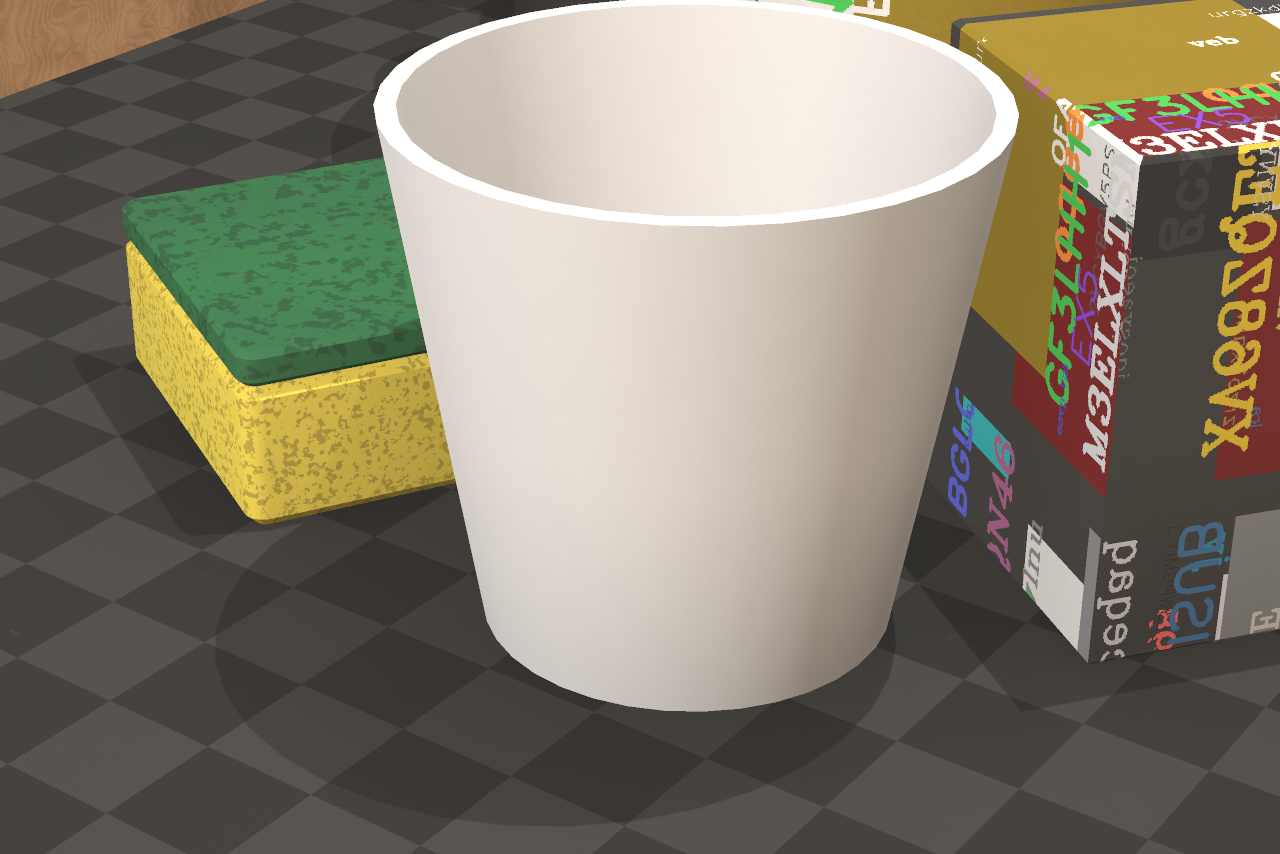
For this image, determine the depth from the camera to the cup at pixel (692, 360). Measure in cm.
32.0
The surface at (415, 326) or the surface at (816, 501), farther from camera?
surface at (415, 326)
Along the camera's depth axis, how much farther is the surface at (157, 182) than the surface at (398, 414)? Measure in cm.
12.6
